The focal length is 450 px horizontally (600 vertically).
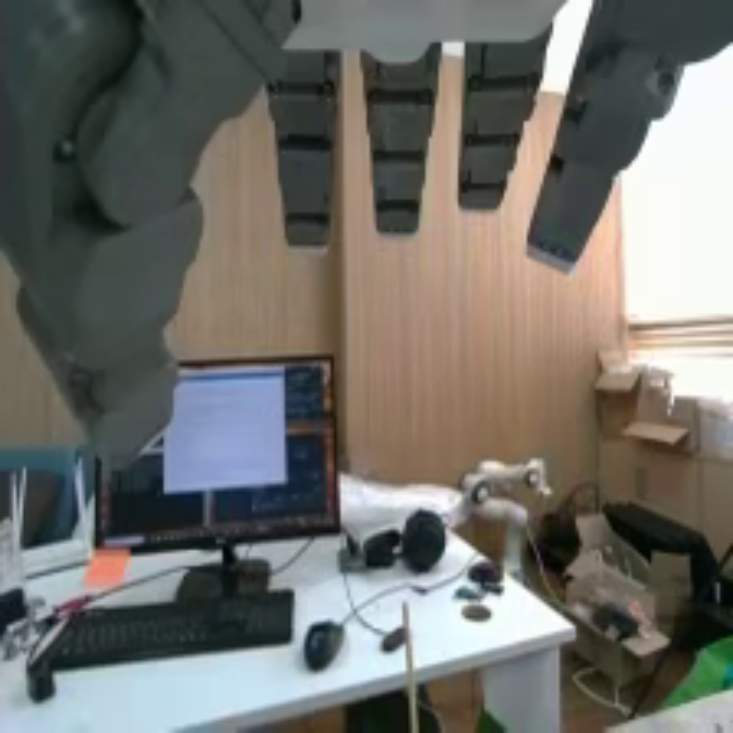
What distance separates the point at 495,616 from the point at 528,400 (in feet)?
7.628

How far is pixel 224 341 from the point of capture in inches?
104.70

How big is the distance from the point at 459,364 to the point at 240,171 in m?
1.632

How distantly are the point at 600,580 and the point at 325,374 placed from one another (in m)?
1.781

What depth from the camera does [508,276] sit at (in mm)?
3027

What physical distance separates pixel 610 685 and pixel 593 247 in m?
2.243

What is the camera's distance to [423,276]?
2.825m

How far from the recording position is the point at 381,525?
1158 mm

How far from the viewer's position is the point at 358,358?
266.0cm

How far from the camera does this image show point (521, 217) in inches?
121.45

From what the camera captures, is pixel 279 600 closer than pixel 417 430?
Yes

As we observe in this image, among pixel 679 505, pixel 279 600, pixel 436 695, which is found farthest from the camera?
pixel 679 505

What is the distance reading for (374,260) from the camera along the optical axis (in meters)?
2.727

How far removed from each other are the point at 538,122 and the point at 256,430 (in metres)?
2.942

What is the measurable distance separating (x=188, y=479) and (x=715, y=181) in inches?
131.02

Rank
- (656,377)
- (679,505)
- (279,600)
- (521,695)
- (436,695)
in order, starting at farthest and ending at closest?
(656,377), (679,505), (436,695), (279,600), (521,695)

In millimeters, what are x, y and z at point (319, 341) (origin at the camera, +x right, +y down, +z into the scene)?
(-327, -109, 2822)

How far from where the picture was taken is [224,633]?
2.700 feet

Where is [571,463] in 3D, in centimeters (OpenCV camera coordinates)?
(140.1, 51.8, 313.3)

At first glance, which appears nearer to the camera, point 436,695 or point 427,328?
point 436,695

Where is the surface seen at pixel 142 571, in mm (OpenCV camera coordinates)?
(-568, 385, 1104)

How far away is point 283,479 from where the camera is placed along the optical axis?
103.9 cm

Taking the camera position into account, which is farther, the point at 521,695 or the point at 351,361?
the point at 351,361
